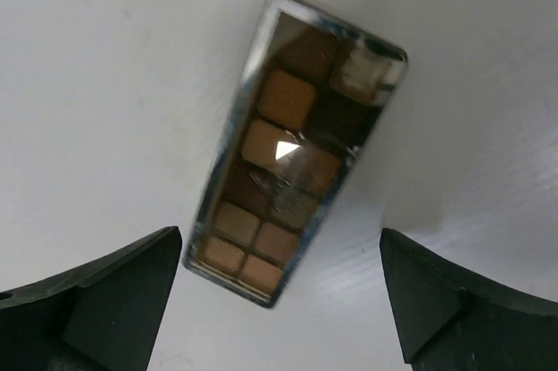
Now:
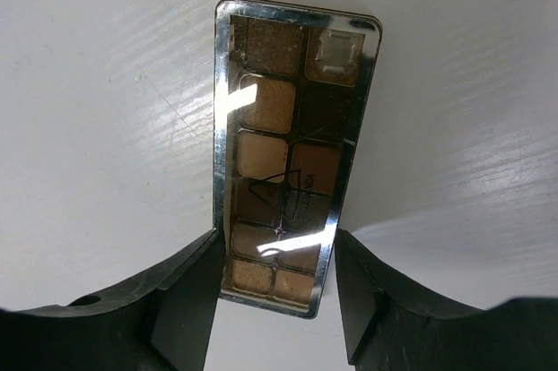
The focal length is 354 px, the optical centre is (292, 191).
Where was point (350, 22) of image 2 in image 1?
moved
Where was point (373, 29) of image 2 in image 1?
moved
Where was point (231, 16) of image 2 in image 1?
moved
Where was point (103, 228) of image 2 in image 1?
hidden
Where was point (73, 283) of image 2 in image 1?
hidden
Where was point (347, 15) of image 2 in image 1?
moved
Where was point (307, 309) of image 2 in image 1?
moved
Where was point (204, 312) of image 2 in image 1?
on the gripper
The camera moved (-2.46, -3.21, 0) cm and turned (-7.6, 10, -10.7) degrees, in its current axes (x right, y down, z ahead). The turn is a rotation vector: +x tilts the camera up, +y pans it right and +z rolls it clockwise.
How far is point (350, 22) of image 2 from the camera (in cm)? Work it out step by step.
In image 1: it moved, so can't triangulate
Depth by eye ≈ 10.2 cm
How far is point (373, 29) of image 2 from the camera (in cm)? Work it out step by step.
In image 1: it moved, so can't triangulate
Depth by eye ≈ 10.2 cm
